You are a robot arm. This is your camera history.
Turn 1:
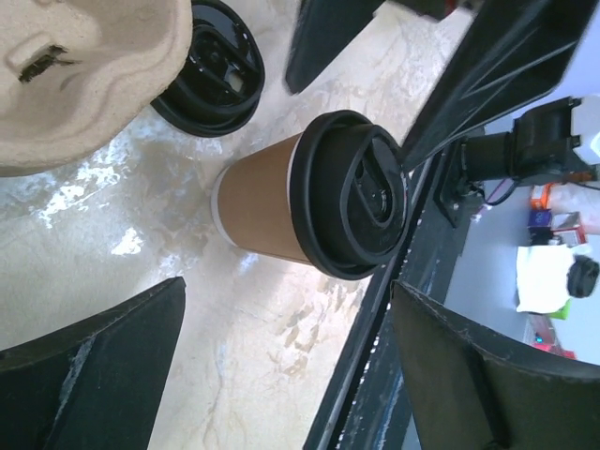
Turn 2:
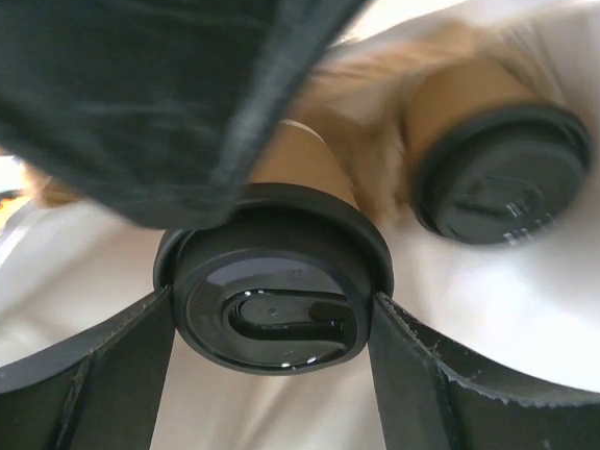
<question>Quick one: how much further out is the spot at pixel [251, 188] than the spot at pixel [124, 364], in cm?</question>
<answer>3.2</answer>
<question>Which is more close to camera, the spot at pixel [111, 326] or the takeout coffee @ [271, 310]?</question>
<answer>spot at pixel [111, 326]</answer>
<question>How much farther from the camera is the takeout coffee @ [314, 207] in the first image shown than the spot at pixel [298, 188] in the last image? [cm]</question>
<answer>3.5</answer>
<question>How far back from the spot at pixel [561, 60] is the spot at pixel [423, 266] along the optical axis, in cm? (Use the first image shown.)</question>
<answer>29.2</answer>
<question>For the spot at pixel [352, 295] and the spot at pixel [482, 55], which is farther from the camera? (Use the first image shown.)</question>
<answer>spot at pixel [352, 295]</answer>
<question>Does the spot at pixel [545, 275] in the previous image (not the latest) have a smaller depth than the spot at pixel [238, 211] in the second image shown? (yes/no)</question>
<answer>No.</answer>
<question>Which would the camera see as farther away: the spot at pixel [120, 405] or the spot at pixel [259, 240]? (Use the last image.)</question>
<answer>spot at pixel [259, 240]</answer>
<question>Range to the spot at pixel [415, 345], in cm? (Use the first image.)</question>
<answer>11.4</answer>
